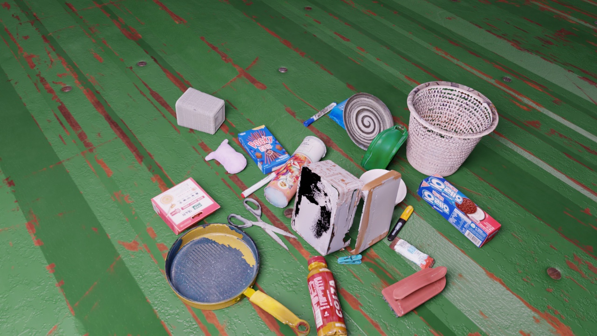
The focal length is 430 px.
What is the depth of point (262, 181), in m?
1.101
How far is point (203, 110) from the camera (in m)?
1.188
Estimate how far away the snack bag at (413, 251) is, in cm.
97.8
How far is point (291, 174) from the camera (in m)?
1.071
